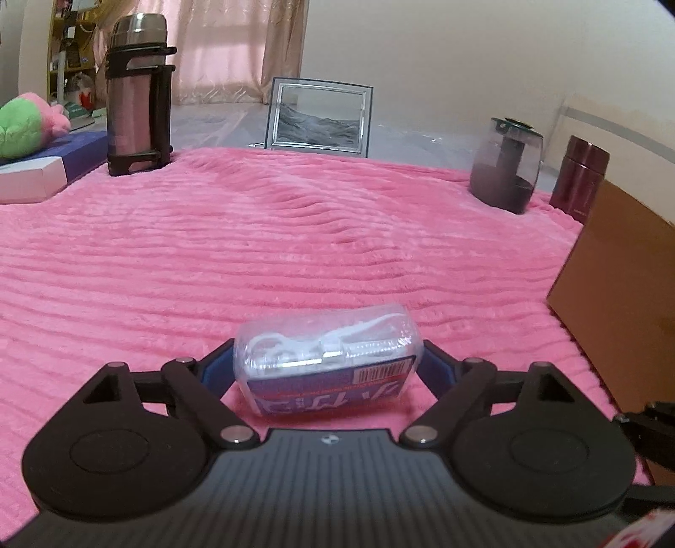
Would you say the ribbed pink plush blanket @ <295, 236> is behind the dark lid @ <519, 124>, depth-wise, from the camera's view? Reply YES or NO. NO
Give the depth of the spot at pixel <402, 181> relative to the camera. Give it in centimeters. Depth: 48.3 centimeters.
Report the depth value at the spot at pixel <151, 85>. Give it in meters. Looks like 0.393 meters.
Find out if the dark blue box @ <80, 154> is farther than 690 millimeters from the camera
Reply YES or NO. NO
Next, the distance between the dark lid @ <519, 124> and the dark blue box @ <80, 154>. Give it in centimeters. Around 78.4 centimeters.
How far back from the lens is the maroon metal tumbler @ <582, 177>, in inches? The maroon metal tumbler @ <582, 177> sits about 19.3 inches away.
